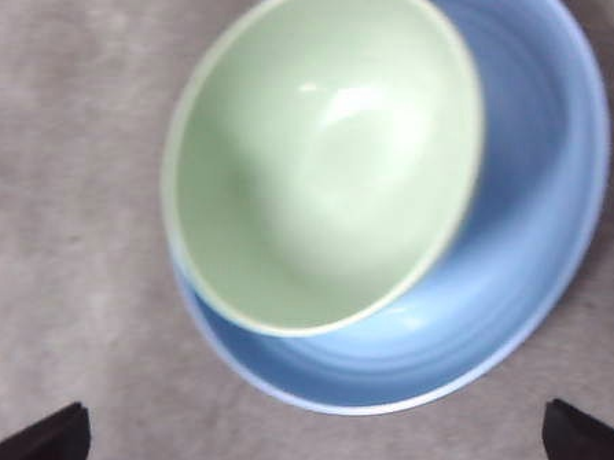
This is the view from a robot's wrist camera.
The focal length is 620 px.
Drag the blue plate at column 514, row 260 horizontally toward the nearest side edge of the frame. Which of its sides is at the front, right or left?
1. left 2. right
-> 2
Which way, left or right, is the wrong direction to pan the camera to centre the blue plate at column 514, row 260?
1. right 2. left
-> 2
